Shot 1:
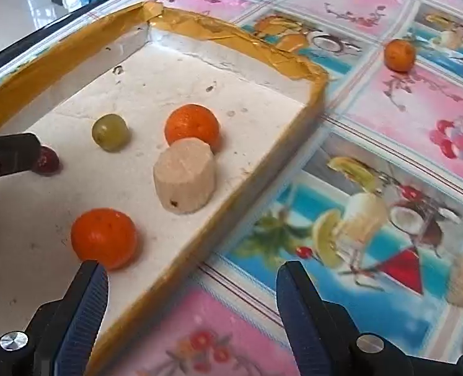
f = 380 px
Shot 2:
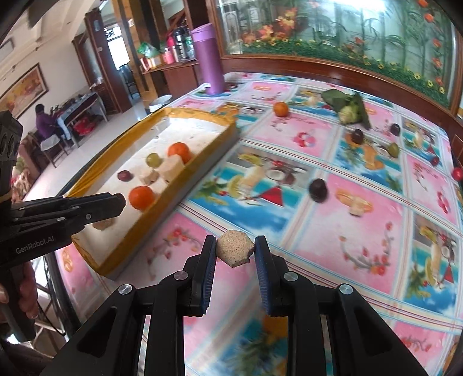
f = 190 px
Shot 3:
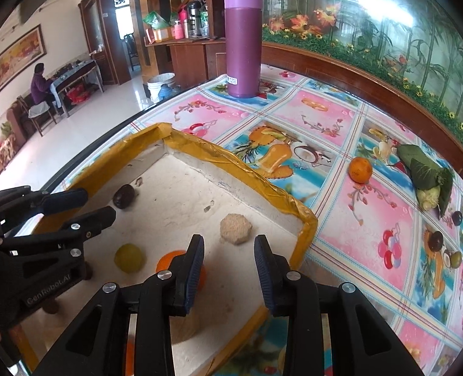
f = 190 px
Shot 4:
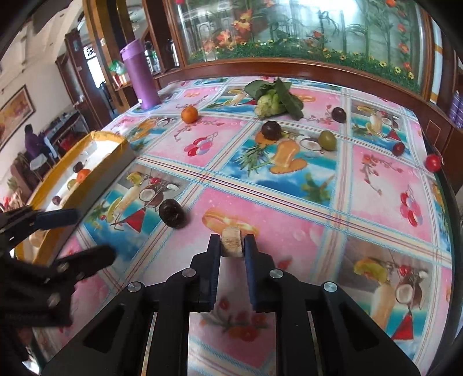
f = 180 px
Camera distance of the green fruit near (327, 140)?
18.9 centimetres
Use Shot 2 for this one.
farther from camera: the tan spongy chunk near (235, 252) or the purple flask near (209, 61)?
the purple flask
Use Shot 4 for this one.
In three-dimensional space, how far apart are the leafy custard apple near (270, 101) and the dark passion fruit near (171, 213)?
22.0 centimetres
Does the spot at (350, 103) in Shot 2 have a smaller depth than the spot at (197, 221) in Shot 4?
nope
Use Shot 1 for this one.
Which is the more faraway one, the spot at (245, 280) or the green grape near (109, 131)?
the green grape near (109, 131)
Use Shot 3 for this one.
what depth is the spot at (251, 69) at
27.6 centimetres
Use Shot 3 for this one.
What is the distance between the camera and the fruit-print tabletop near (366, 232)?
15.2 centimetres
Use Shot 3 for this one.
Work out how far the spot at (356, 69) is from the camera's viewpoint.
68.4 centimetres
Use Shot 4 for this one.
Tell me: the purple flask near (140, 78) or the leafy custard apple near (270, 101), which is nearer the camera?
the leafy custard apple
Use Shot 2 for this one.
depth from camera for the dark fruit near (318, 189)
18.8 centimetres
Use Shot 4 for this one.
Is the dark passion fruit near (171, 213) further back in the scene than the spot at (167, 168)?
nope
